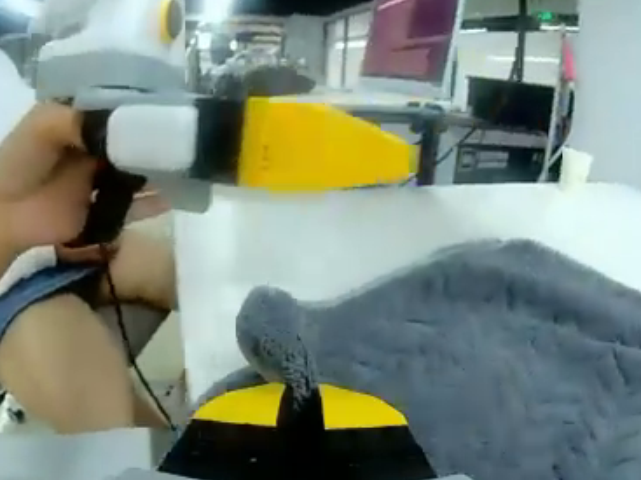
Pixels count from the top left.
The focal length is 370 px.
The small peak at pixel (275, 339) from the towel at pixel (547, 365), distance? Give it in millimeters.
Roughly 163 millimeters in a straight line.
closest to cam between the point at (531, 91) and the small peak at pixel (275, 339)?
The small peak at pixel (275, 339) is closer to the camera.
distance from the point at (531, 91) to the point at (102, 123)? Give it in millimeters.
Somewhere around 3436 millimeters.
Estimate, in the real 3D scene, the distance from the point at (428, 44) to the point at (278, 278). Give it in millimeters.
I get 379 millimeters.
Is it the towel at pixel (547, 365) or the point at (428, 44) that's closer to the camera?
I'd say the towel at pixel (547, 365).
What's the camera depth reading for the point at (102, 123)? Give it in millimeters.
Looks like 117 millimeters.
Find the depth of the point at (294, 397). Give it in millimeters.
107 millimeters from the camera.
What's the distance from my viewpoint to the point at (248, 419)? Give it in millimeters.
85 millimeters or so.
